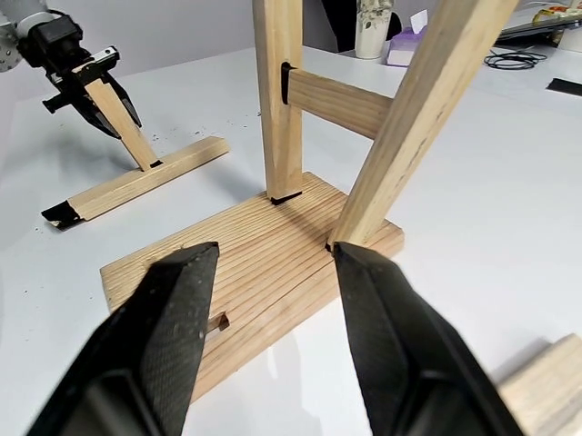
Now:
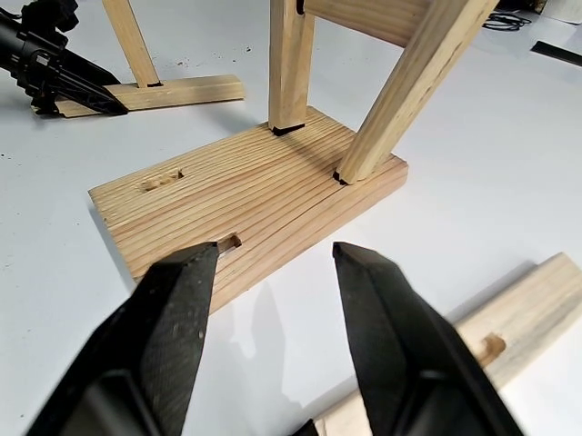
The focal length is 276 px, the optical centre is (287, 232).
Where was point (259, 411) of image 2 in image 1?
out of view
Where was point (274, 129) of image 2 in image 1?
[271, 199]
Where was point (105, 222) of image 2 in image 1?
[110, 302]
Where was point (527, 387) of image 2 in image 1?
out of view
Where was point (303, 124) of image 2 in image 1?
[300, 192]
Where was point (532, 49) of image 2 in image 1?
[548, 87]
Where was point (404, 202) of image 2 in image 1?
hidden
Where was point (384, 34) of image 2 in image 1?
[360, 127]
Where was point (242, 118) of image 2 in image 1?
[248, 181]
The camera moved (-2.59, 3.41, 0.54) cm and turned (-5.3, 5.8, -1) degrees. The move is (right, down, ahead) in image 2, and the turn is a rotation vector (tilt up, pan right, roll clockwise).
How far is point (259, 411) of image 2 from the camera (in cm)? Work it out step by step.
Match in image 1: out of view, so can't triangulate
Depth ~ 13.0 cm
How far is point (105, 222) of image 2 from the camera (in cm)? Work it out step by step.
Match in image 1: (110, 302)
Lens distortion: small
Corrected for the turn = (110, 302) rotated by (5.3, -5.8, 1) degrees = (71, 276)
Shift in y = 276 - 222 = 54 px
Pixels from centre = 276 - 232 = 44 px
Depth = (focal length * move down - pixels from centre * move ahead) / shift = (276 * 3.41 - 44 * 0.54) / 54 = (941.16 - 23.76) / 54 = 917.4 / 54 = 17.0 cm
